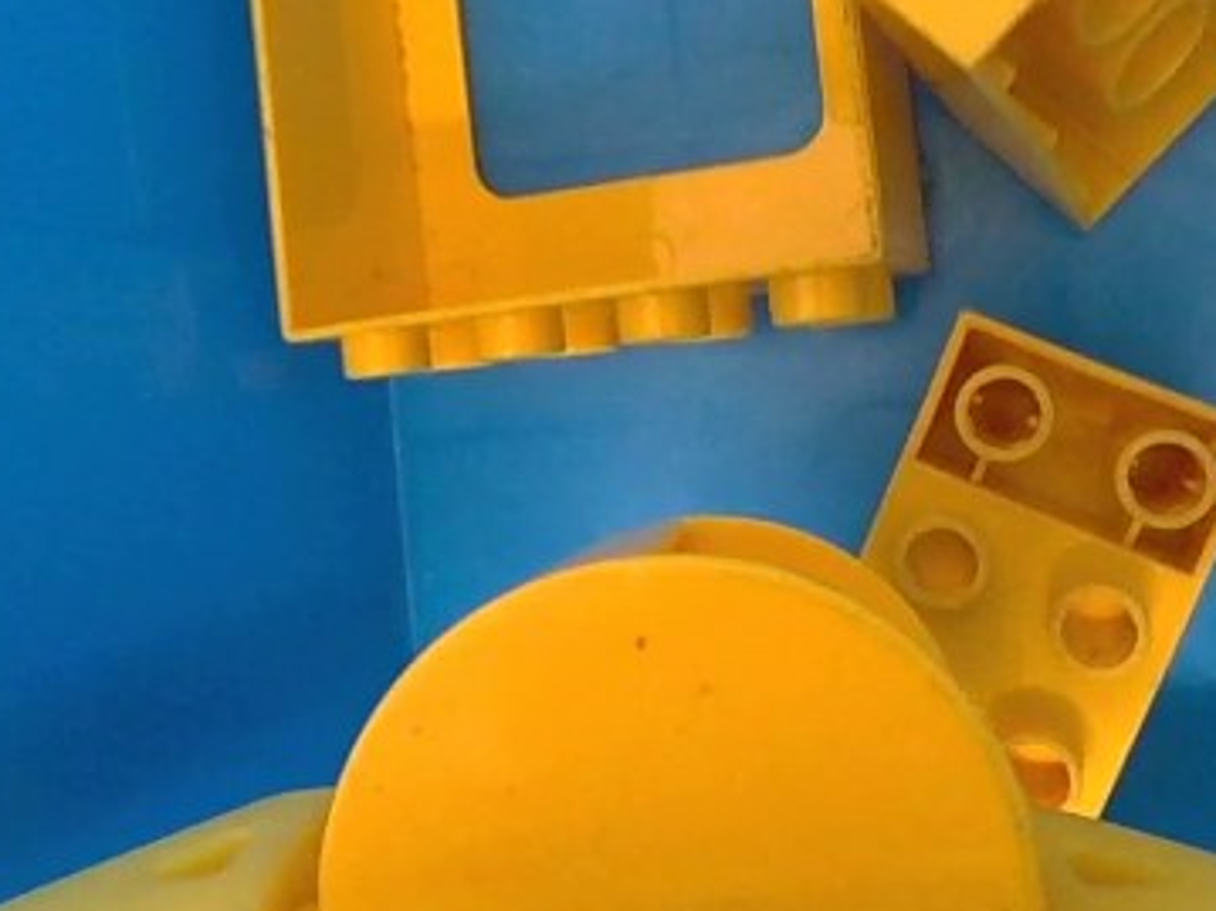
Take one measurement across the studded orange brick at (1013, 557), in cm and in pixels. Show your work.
Real size ≈ 3.1 cm
Edge pixels: (880, 501), (1183, 629)
Size in pixels = √((1183 − 880)² + (629 − 501)²) = 329 px
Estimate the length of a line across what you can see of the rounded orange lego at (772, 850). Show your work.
Real size ≈ 3.5 cm
Edge pixels: (323, 850), (1034, 850)
Size in pixels = 1034 − 323 = 711 px
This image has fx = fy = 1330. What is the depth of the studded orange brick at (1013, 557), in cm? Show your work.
Depth = focal length × real size ÷ size in pixels = 1330 × 3.1 ÷ 329 = 12.5 cm
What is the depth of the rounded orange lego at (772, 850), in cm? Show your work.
Depth = focal length × real size ÷ size in pixels = 1330 × 3.5 ÷ 711 = 6.5 cm
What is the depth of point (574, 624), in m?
0.065
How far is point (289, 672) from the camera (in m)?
0.144
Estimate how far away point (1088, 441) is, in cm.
12.8
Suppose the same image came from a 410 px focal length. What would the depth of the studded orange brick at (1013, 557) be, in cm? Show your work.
Depth = focal length × real size ÷ size in pixels = 410 × 3.1 ÷ 329 = 3.9 cm
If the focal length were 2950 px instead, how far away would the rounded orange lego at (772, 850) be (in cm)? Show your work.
Depth = focal length × real size ÷ size in pixels = 2950 × 3.5 ÷ 711 = 14.5 cm
